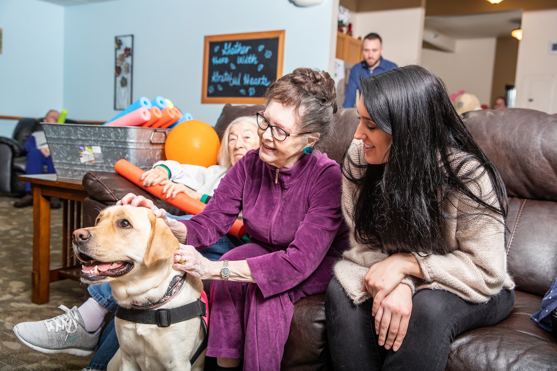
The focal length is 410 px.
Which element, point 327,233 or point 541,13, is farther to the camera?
point 541,13

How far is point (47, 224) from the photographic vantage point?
2.23 metres

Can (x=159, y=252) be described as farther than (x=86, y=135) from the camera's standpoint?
No

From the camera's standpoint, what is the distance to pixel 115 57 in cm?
565

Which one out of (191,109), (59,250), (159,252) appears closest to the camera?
(159,252)

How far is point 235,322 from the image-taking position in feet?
4.15

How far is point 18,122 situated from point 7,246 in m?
3.59

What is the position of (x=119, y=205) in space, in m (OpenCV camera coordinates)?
(-0.46, 0.06, 1.20)

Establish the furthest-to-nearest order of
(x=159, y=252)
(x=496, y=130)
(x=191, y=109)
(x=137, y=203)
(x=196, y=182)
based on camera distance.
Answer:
(x=191, y=109) > (x=196, y=182) > (x=496, y=130) > (x=137, y=203) > (x=159, y=252)

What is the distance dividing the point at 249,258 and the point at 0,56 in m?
6.54

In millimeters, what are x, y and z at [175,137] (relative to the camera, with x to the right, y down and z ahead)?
(-542, -254, 2160)

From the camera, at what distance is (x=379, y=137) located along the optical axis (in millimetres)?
1125

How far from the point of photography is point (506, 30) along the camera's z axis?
9093 mm

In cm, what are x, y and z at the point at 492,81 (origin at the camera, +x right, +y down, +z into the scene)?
(533, -259, 1025)

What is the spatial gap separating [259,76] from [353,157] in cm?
336

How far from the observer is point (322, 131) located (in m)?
1.38

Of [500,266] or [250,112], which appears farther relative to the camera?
[250,112]

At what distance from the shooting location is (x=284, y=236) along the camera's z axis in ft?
4.40

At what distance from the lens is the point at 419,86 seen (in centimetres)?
108

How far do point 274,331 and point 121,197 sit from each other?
0.90 m

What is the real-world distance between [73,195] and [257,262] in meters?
1.32

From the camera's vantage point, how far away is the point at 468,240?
3.66 ft

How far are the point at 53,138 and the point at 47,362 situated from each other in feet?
3.64
